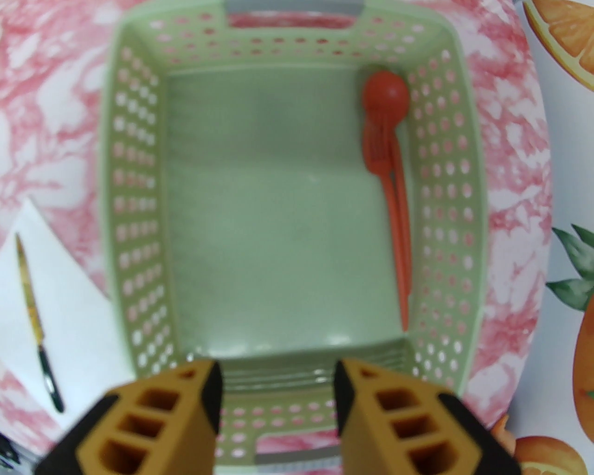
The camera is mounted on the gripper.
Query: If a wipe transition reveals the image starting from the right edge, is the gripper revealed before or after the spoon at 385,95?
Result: After.
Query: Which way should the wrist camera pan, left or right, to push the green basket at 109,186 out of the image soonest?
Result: Right.
